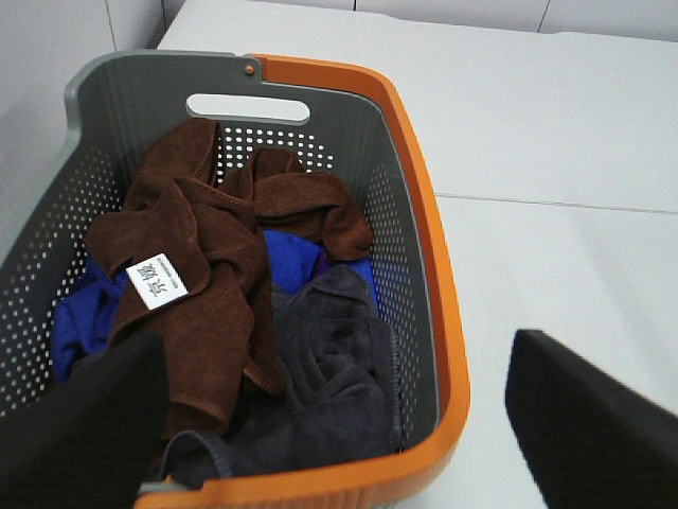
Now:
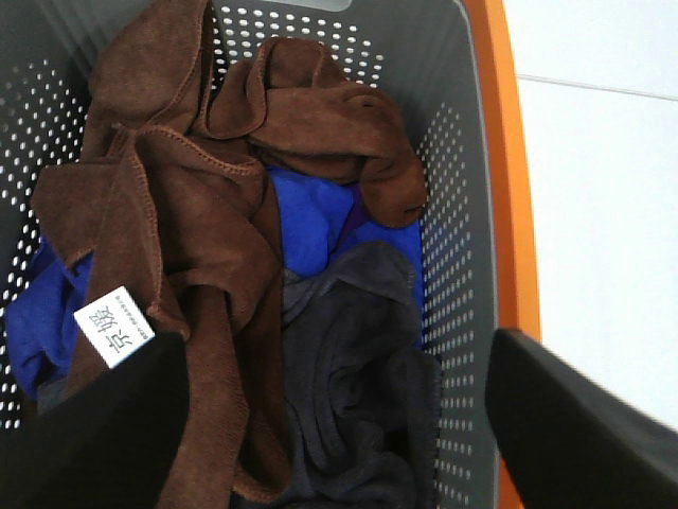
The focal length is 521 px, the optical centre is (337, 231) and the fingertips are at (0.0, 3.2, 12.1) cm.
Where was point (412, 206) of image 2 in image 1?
[362, 244]
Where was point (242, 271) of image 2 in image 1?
[245, 251]
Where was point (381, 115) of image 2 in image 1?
[334, 182]
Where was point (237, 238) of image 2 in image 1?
[242, 236]
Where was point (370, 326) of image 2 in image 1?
[339, 313]
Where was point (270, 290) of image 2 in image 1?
[263, 281]
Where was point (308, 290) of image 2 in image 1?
[290, 297]
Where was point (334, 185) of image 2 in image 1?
[305, 240]
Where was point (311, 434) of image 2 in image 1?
[299, 372]
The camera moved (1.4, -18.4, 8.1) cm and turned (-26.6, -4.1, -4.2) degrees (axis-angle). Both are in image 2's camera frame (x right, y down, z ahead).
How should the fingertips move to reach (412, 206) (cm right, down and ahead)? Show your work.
In image 1: (362, 244)
Lens distortion: small
Without the rotation = (362, 244) rotated by (26.6, 4.1, 4.2) degrees = (413, -11)
Parallax in y = -11 - 206 = -217 px
Pixels from centre = -11 - 231 = -242 px
Depth = (focal length · move down - pixels from centre · move ahead) / parallax = (521 · (-18.4) - (-242) · 8.1) / (-217) = (-9586.4 - (-1960.2)) / (-217) = -7626.2 / (-217) = 35.1 cm
Right of the camera = (x - centre x) · depth / focal length = (412 - 337) · 35.1 / 521 = 5.1 cm
Down from the camera = (y - centre y) · depth / focal length = (206 - 231) · 35.1 / 521 = -1.7 cm
From the fingertips = (right, down, depth) - fingertips = (5.1, -1.7, 35.1) - (0.0, 3.2, 12.1) = (5.1, -4.9, 23.0) cm
Between the fingers? no
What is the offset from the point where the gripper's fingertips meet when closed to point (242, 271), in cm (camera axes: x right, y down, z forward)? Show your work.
In image 1: (245, 251)
Lens distortion: small
Without the rotation = (245, 251) rotated by (26.6, 4.1, 4.2) degrees = (285, -10)
Parallax in y = -10 - 271 = -281 px
Pixels from centre = -10 - 231 = -241 px
Depth = (focal length · move down - pixels from centre · move ahead) / parallax = (521 · (-18.4) - (-241) · 8.1) / (-281) = (-9586.4 - (-1952.1)) / (-281) = -7634.3 / (-281) = 27.2 cm
Right of the camera = (x - centre x) · depth / focal length = (242 - 337) · 27.2 / 521 = -5.0 cm
Down from the camera = (y - centre y) · depth / focal length = (271 - 231) · 27.2 / 521 = 2.1 cm
From the fingertips = (right, down, depth) - fingertips = (-5.0, 2.1, 27.2) - (0.0, 3.2, 12.1) = (-5.0, -1.1, 15.1) cm
Between the fingers? no
